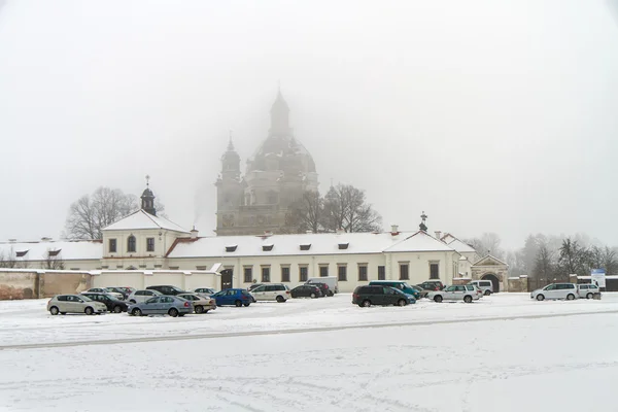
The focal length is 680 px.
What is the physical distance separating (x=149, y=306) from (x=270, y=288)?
15042mm

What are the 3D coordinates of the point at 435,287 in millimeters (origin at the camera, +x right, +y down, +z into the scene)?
(9906, 6429, 53250)

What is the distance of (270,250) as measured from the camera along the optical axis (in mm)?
67312

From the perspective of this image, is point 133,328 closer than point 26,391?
No

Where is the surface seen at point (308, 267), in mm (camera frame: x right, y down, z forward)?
(-50, 5930, 65625)

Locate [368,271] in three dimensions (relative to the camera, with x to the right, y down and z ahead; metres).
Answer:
(5.64, 6.23, 64.56)

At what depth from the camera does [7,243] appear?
7212 cm

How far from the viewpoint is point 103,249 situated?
67.8 metres

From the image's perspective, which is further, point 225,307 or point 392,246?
point 392,246

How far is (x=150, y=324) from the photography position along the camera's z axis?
26906 millimetres

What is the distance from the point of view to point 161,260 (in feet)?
219

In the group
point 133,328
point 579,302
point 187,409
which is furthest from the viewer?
point 579,302

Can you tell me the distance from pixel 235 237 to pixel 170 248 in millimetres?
6640

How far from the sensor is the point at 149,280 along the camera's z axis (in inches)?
2141

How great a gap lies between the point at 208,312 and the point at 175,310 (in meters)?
3.01

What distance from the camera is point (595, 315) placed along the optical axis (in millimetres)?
28094

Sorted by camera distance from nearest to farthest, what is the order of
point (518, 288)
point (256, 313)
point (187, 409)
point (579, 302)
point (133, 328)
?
point (187, 409) → point (133, 328) → point (256, 313) → point (579, 302) → point (518, 288)

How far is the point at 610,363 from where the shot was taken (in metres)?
15.6

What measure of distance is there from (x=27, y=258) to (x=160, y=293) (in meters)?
35.2

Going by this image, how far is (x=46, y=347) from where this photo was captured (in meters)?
19.4

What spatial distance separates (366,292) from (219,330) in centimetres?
1590

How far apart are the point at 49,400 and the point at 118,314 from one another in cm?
2206

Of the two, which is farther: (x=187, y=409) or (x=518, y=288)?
(x=518, y=288)
